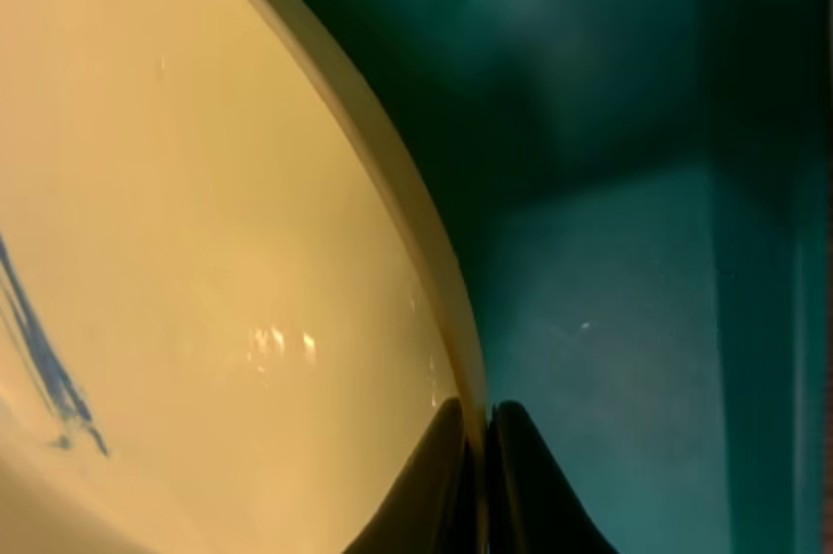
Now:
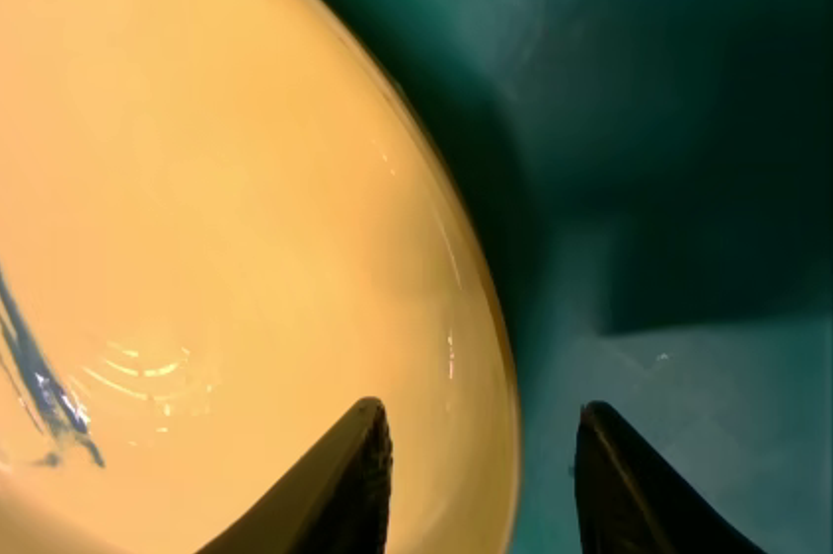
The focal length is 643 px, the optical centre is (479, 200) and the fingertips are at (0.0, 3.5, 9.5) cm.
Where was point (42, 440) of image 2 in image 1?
[53, 423]
